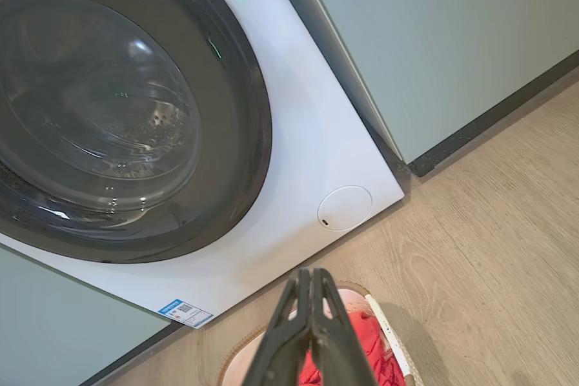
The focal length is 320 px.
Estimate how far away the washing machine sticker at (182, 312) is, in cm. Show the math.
Real size ≈ 10.5 cm
Edges: (167, 305), (205, 322)
Apparent size = sqrt((205 - 167)^2 + (322 - 305)^2) = 42 px
Depth = focal length * real size / apparent size = 320 * 10.5 / 42 = 80.0 cm
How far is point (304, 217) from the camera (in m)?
0.629
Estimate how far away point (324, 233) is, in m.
0.669
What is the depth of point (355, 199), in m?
0.626
